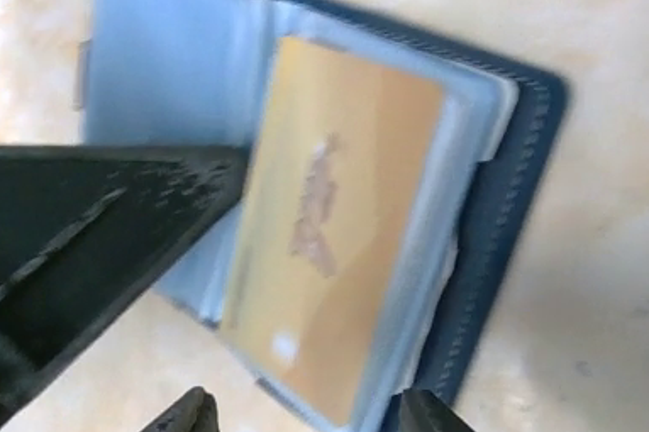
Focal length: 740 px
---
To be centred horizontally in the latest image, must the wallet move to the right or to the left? Right.
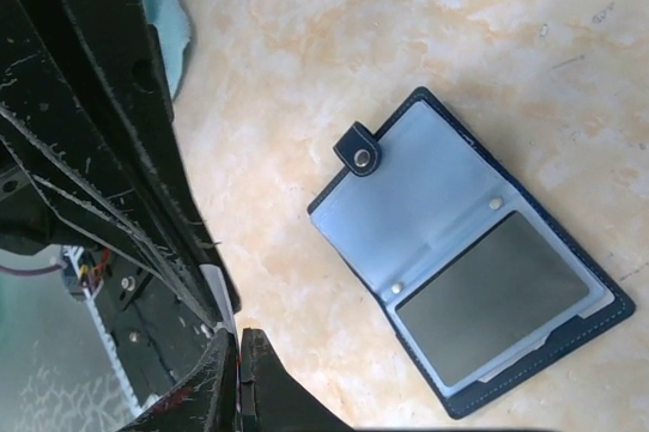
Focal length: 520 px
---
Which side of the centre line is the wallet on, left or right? Right.
